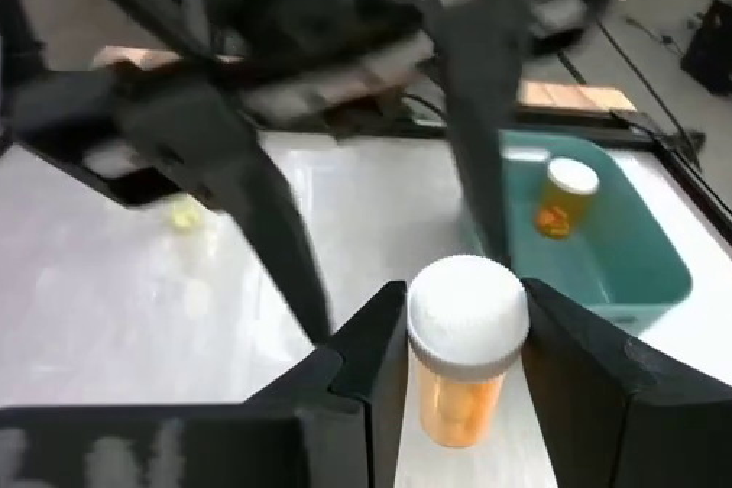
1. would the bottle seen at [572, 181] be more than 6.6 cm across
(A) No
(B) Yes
A
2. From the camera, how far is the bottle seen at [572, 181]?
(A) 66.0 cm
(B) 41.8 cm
B
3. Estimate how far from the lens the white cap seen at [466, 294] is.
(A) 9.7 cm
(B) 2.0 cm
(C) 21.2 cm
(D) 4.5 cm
A
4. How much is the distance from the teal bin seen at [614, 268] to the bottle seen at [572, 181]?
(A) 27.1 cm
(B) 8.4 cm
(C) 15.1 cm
B
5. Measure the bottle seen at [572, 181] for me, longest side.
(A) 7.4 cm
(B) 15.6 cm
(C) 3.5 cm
A
